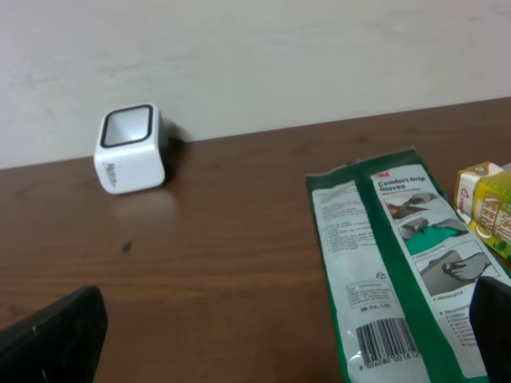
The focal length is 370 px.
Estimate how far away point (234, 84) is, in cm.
58.2
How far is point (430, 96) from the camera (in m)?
0.596
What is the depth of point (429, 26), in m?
0.540
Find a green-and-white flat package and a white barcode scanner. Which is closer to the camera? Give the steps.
Green-and-white flat package: pixel (397, 262), depth ≈ 30.6 cm
White barcode scanner: pixel (129, 147), depth ≈ 48.0 cm
Depths: 30.6 < 48.0
Closer to the camera: green-and-white flat package
